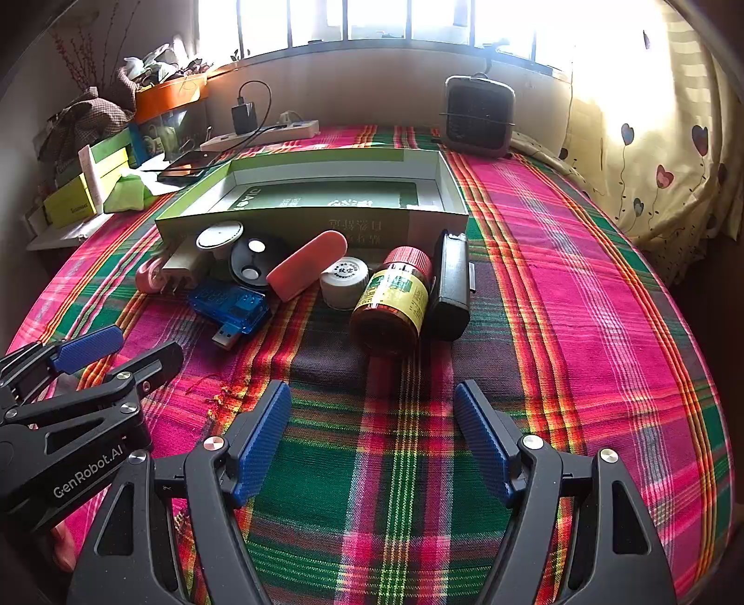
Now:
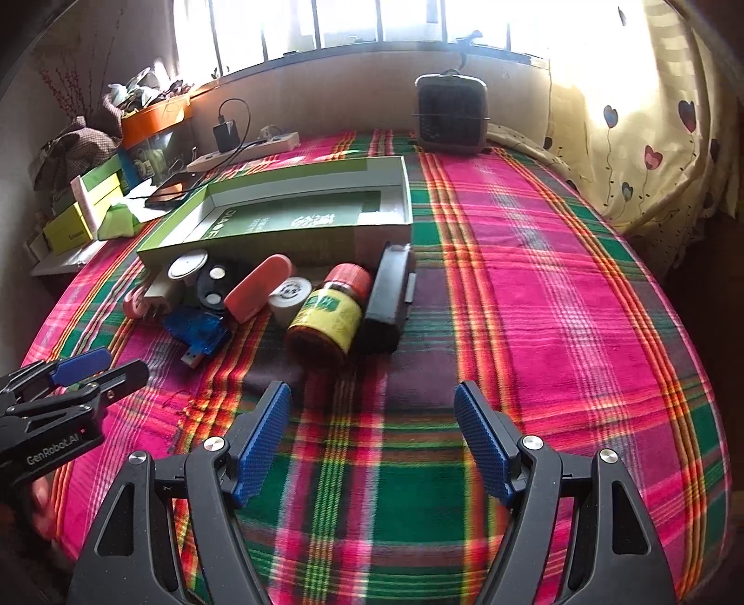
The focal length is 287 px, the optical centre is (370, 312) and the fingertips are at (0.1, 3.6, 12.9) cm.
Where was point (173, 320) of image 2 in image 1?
[199, 296]
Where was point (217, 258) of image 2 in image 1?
[252, 232]
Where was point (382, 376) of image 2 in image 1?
[447, 364]
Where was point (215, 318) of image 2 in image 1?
[255, 295]
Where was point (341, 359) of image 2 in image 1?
[415, 342]
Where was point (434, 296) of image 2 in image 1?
[485, 288]
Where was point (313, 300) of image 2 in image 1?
[381, 280]
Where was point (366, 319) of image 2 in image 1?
[440, 302]
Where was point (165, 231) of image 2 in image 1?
[184, 203]
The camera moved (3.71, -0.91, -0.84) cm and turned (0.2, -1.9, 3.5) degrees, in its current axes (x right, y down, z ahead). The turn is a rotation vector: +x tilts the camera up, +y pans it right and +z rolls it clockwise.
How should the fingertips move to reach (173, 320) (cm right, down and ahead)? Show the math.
Match in image 1: (199, 296)
Lens distortion: too large to triangulate
Depth by eye ≈ 16.2 cm
Right of the camera ≈ -13.4 cm
Down from the camera ≈ 0.6 cm
From the fingertips = (right, down, depth) - fingertips = (-13.4, 0.6, 16.2) - (0.1, 3.6, 12.9) = (-13.5, -3.0, 3.3) cm
If I closed now, would that point be between the fingertips? no
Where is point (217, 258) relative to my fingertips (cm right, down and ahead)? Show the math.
Match in image 1: (252, 232)
Lens distortion: too large to triangulate
Depth by eye ≈ 19.4 cm
Right of the camera ≈ -11.6 cm
Down from the camera ≈ -4.1 cm
From the fingertips = (right, down, depth) - fingertips = (-11.6, -4.1, 19.4) - (0.1, 3.6, 12.9) = (-11.7, -7.7, 6.5) cm
If I closed now, would that point be between the fingertips? no
